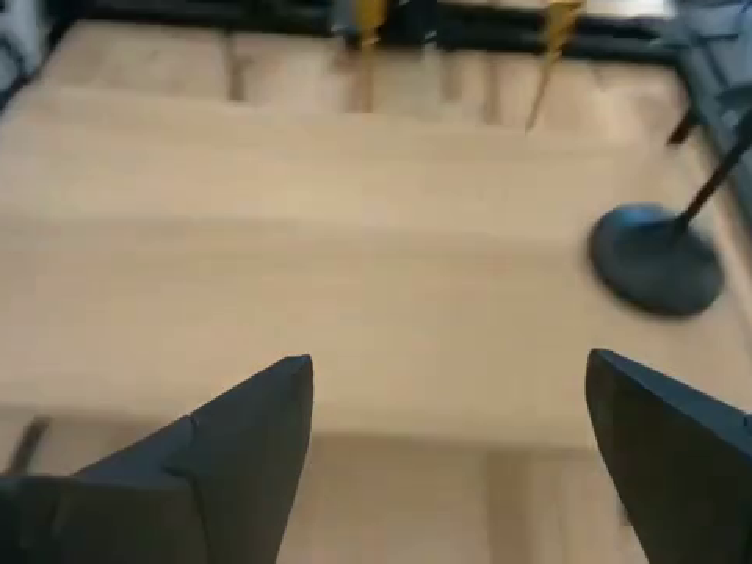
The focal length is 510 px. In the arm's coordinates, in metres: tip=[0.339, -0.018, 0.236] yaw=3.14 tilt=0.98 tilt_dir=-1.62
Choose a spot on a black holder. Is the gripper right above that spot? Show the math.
Black holder: pixel (654, 257)
Spot straight below the gripper: (394, 548)
Error right in the picture ≈ 0.119 m
Error up in the picture ≈ 0.108 m
Picture right, in the arm's axes = (cos(yaw), sin(yaw)) = (cos(3.14), sin(3.14)) = (-1.000, 0.002)
Picture up, in the arm's axes = (-sin(yaw), cos(yaw)) = (-0.002, -1.000)
Move = error right × picture right + error up × picture up = 0.119 × (-1.000, 0.002) + 0.108 × (-0.002, -1.000) = (-0.119, -0.108) m
New position = tip + move = (0.339, -0.018) + (-0.119, -0.108) = (0.220, -0.126) m
Length of the move = √((-0.119)² + (-0.108)²) = 0.161 m
Lined up (within 0.02 m)? 0.161 ≥ 0.02, so no
